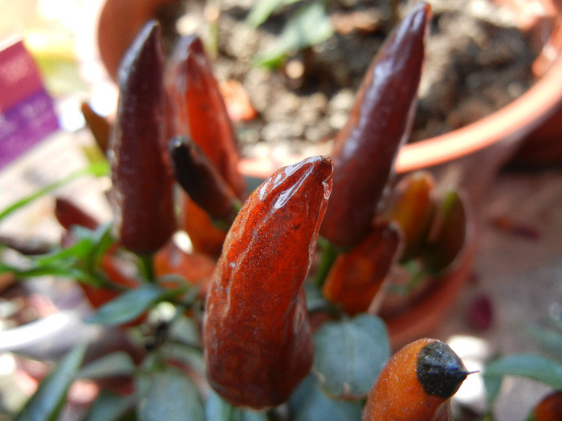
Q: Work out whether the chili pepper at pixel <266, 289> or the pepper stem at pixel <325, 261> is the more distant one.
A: the pepper stem
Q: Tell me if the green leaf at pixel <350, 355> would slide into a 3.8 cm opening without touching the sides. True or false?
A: true
